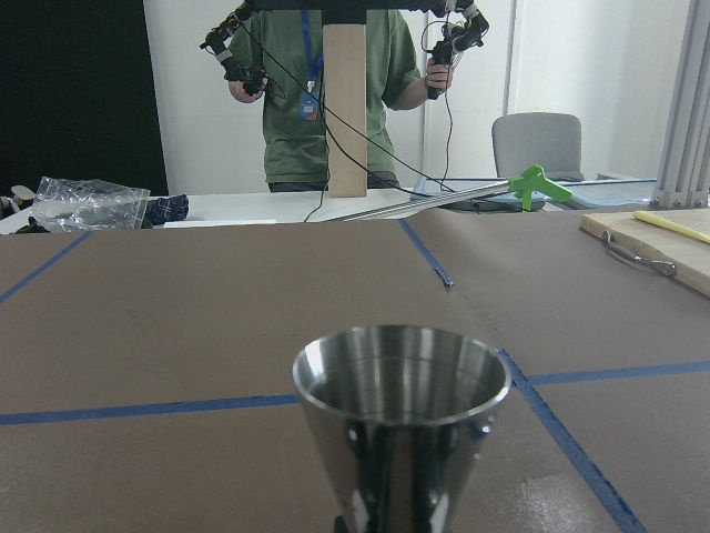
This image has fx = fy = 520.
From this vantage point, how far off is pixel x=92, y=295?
Maybe 46.6cm.
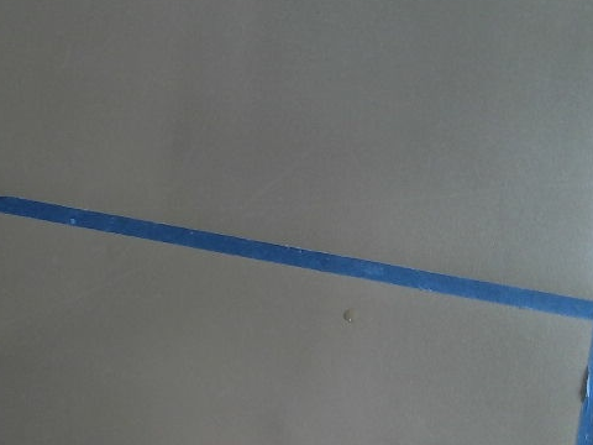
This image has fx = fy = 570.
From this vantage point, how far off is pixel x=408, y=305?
Maybe 30.8cm.
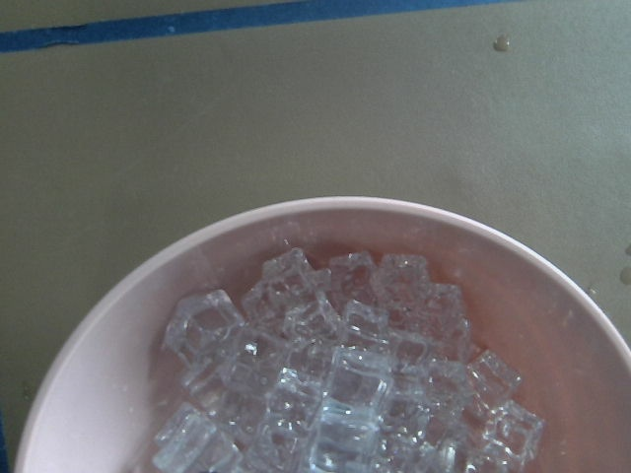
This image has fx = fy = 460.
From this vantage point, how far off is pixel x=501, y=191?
Maybe 23.2cm.
